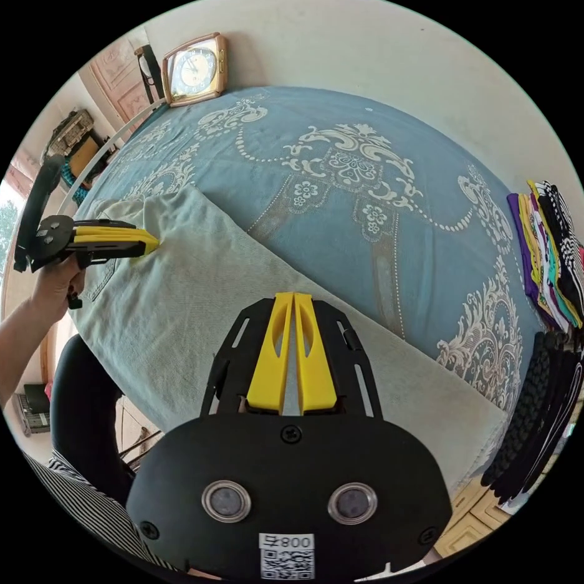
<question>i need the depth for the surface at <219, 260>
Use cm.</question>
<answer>The camera is 18.6 cm from the surface at <219, 260>.</answer>
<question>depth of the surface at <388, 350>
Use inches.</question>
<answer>I'd estimate 6.3 in.</answer>
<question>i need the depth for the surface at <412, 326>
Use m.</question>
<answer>Maybe 0.169 m.</answer>
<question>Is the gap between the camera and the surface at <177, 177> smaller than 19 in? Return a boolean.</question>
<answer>True</answer>
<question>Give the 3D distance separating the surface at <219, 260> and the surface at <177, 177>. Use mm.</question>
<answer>Around 238 mm, point to point.</answer>
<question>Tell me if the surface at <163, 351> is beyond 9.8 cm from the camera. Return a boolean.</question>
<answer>True</answer>
